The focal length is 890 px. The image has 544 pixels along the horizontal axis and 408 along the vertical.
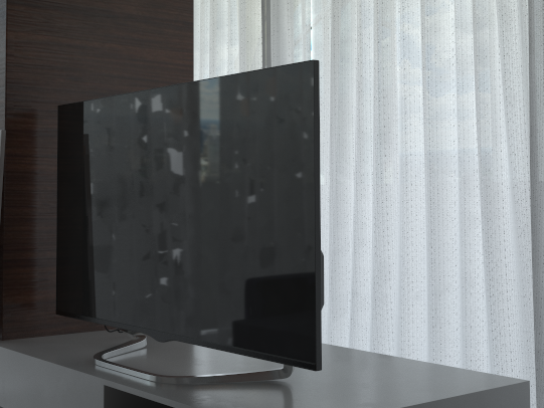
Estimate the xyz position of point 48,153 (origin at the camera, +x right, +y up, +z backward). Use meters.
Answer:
(-0.77, 0.18, -3.02)

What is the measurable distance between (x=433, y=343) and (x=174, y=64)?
4.73 ft

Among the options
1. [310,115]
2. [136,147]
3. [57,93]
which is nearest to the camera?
[310,115]

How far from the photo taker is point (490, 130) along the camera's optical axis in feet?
10.7

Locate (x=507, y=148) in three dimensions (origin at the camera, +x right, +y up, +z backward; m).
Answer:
(0.84, 0.20, -3.26)

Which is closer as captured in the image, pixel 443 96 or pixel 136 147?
pixel 136 147

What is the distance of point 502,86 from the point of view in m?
3.28

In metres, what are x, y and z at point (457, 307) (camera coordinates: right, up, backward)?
(0.69, -0.38, -3.45)

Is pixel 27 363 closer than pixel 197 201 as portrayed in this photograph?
No

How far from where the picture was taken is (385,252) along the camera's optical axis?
366 centimetres

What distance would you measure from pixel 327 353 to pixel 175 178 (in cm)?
76

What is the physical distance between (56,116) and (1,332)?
2.49ft

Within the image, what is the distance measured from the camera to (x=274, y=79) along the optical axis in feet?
6.98

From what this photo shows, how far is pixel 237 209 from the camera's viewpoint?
223 centimetres

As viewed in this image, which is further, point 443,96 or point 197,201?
point 443,96

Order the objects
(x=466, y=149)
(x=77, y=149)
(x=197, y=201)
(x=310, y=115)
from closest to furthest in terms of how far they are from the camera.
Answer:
(x=310, y=115) → (x=197, y=201) → (x=77, y=149) → (x=466, y=149)

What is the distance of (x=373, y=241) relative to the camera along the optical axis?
3.66 m

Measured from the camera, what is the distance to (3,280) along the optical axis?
2917 millimetres

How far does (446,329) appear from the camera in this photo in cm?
345

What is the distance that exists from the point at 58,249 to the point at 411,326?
1.44 meters

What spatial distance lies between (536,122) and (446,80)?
458mm

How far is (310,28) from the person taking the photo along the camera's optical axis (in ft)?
13.0

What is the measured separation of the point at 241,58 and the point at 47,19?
140 centimetres
